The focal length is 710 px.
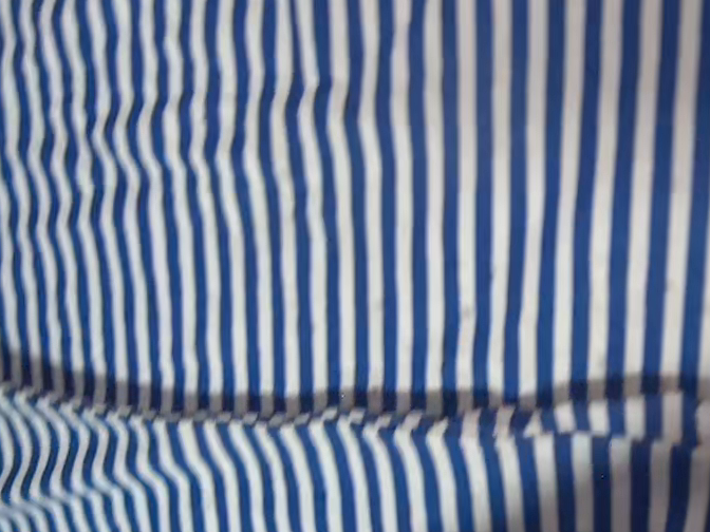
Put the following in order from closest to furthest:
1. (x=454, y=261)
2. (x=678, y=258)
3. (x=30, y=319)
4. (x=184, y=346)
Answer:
1. (x=678, y=258)
2. (x=454, y=261)
3. (x=184, y=346)
4. (x=30, y=319)

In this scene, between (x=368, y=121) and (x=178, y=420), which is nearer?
(x=368, y=121)

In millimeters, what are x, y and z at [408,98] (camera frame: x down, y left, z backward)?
(-42, -16, -193)

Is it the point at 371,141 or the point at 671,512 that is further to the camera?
the point at 371,141

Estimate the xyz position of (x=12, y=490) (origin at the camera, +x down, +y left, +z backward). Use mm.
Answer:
(77, 120, -306)

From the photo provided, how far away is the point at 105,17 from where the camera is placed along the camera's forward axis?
0.804 ft

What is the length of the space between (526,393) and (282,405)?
0.081 meters

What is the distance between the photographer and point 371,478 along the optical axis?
0.220m

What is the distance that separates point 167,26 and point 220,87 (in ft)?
0.083

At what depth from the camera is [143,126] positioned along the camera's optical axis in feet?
0.796

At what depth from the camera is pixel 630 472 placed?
176 mm

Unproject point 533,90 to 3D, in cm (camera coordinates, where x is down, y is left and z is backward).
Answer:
(-4.2, -4.6, -17.5)

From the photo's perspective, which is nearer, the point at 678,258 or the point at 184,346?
the point at 678,258

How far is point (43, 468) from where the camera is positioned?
0.963 ft

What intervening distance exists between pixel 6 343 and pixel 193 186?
4.18 inches

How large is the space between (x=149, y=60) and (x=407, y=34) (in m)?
0.088

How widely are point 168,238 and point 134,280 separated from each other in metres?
0.022

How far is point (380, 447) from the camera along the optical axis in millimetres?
214

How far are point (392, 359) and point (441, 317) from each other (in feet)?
0.069

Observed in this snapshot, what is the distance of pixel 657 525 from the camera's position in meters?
0.174

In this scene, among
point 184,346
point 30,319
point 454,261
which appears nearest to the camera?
point 454,261

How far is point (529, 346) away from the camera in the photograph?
187 millimetres

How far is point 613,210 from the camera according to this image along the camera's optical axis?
168 mm
